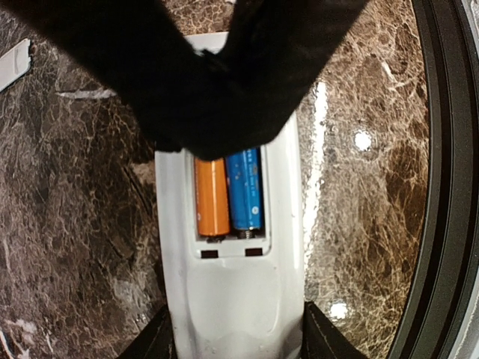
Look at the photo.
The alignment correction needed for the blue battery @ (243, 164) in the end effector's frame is 0.1cm right and 6.0cm up.
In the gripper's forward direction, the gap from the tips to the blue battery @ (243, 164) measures 1.0cm.
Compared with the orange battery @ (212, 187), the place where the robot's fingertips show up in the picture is lower.
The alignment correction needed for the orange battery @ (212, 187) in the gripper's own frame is 0.9cm left and 5.4cm up.
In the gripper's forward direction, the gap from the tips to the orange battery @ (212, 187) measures 0.7cm.
